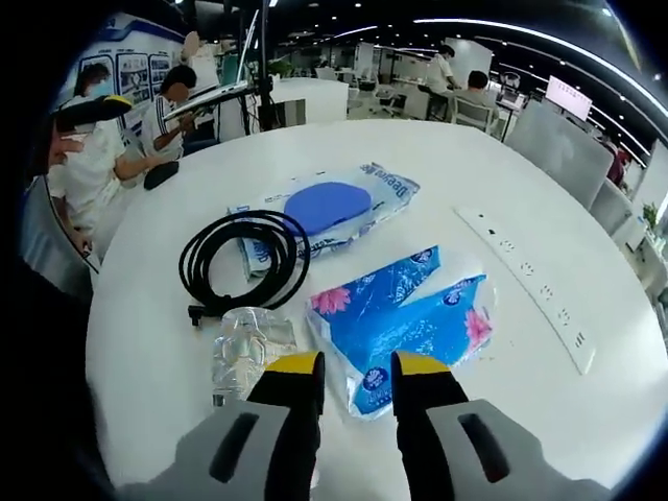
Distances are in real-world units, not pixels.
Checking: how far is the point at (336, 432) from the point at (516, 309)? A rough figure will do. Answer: 21 centimetres.
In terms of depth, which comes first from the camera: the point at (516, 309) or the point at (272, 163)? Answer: The point at (516, 309).
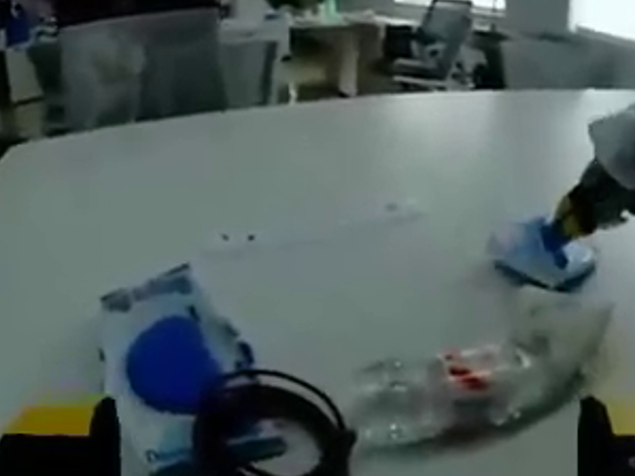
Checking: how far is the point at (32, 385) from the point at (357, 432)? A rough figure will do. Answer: 31 centimetres.
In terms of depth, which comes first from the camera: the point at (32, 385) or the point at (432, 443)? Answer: The point at (432, 443).
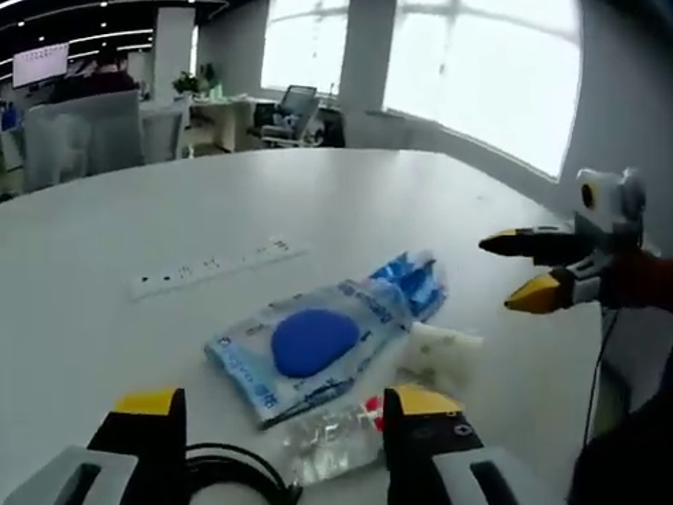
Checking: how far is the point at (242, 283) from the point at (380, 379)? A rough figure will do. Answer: 22 centimetres.
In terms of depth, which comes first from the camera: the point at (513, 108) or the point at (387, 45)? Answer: The point at (513, 108).
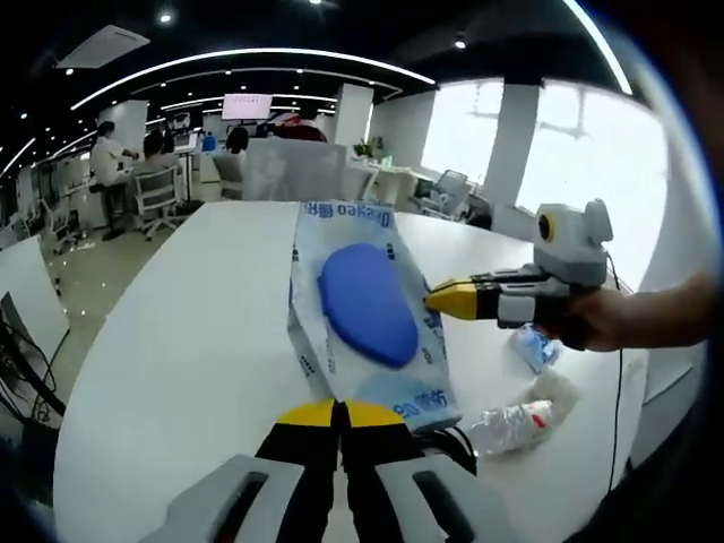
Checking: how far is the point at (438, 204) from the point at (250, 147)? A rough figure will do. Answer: 208 centimetres.
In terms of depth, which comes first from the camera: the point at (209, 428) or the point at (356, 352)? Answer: The point at (356, 352).
